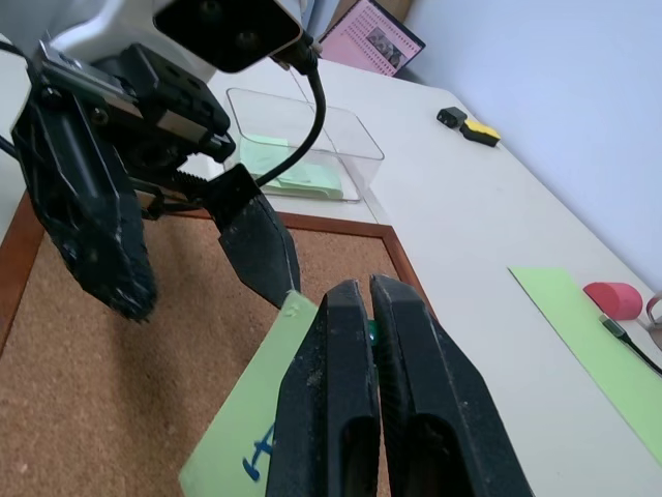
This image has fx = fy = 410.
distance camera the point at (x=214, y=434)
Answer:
Approx. 4.7 inches
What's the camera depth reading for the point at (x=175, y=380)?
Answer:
Approx. 8.5 inches
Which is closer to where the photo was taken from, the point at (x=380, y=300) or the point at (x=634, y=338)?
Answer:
The point at (x=380, y=300)
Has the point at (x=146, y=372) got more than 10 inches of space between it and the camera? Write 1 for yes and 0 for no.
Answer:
0
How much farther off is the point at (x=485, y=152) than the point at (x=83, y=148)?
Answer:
Approx. 23.3 inches
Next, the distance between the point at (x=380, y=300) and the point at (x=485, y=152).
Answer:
Approx. 27.3 inches
